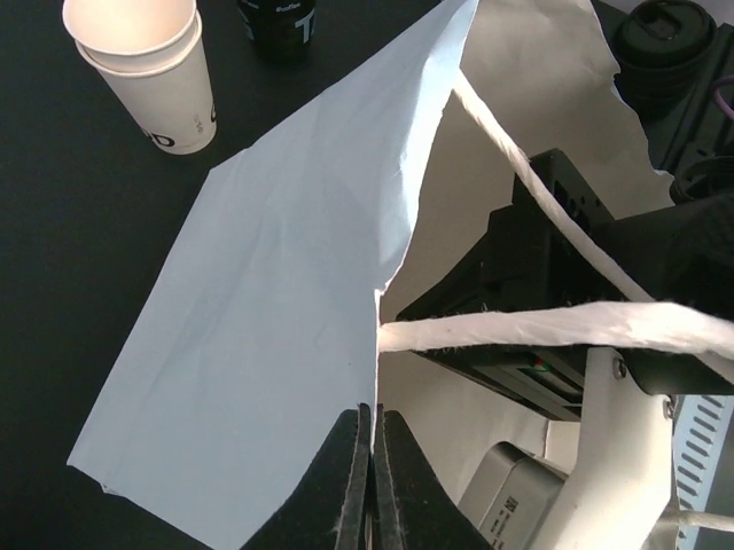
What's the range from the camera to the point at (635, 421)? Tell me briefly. 119 millimetres from the camera.
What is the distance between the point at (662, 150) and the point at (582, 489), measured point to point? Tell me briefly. My estimate is 466 millimetres.
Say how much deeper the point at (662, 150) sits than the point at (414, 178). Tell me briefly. Something like 363 millimetres.
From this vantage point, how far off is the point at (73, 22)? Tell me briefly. It's 303 millimetres away.
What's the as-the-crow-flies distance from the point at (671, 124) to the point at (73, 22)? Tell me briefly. They're about 550 millimetres apart.
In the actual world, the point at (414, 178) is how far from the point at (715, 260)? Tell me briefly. Looks like 77 millimetres.
